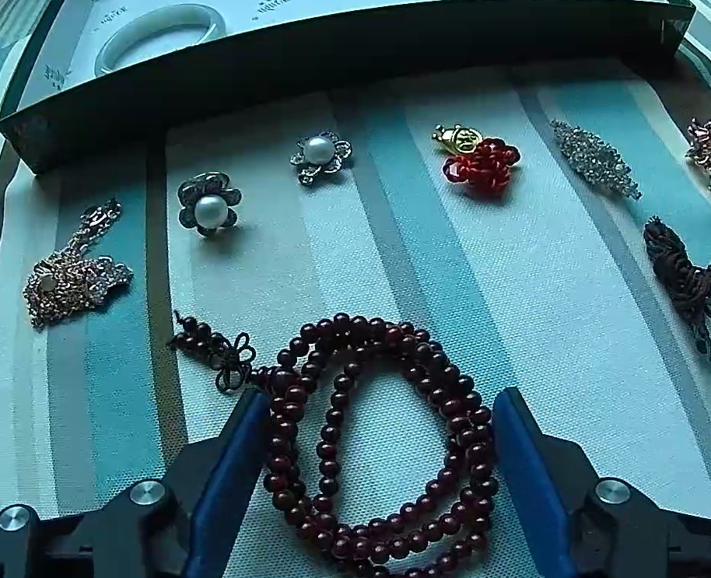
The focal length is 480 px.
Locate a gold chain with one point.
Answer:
(72, 277)

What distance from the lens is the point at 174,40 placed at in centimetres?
21.0

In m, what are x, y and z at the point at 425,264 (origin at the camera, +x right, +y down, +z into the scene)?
(0.021, -0.008, 0.145)

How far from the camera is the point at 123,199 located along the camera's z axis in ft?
0.537

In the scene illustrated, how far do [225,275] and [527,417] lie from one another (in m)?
0.098

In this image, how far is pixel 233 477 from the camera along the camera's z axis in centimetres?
8.8

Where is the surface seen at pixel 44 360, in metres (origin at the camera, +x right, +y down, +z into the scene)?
(-0.105, 0.024, 0.135)

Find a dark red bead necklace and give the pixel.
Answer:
(383,448)

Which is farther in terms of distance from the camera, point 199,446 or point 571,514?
point 199,446

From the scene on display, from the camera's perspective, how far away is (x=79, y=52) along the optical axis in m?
0.218

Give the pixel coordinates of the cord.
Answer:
(687, 285)

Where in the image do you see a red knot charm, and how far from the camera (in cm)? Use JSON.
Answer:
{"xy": [481, 160], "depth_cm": 15.1}

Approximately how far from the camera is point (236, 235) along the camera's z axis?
0.153 m

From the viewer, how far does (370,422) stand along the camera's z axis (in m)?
0.124

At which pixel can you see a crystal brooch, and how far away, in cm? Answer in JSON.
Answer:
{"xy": [595, 158], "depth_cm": 15.3}

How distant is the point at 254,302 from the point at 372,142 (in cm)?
7.3

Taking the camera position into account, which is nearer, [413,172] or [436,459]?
[436,459]

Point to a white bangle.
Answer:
(164, 23)

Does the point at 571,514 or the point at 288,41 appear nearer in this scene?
the point at 571,514

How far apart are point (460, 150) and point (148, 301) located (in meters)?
0.117

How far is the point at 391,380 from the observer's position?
0.129 m

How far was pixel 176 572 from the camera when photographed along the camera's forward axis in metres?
0.063

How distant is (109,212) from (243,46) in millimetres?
78
